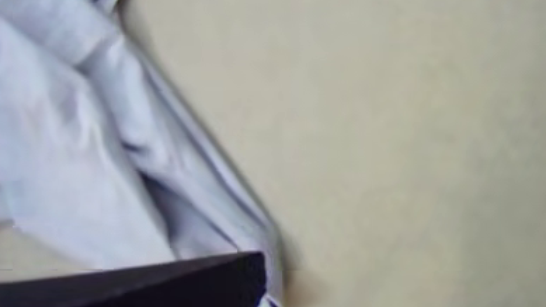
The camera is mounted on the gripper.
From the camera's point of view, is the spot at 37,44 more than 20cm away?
yes
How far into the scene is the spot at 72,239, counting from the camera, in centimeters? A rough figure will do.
37
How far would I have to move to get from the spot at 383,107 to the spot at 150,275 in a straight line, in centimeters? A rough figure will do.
20
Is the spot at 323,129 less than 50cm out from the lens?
yes
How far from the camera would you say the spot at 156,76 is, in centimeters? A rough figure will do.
33
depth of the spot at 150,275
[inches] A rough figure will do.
3
